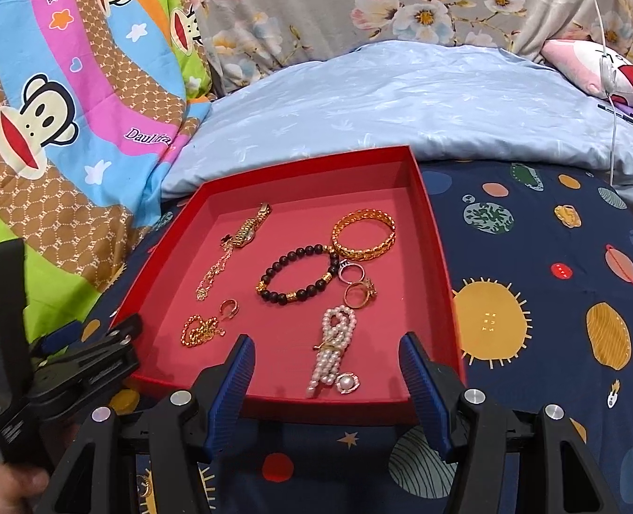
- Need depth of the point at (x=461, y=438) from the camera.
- 5.9 cm
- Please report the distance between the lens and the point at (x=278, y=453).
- 14.1 cm
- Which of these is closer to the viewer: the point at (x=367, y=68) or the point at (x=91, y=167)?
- the point at (x=91, y=167)
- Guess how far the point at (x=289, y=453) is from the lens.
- 14.1 cm
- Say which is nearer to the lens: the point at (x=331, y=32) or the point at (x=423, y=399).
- the point at (x=423, y=399)
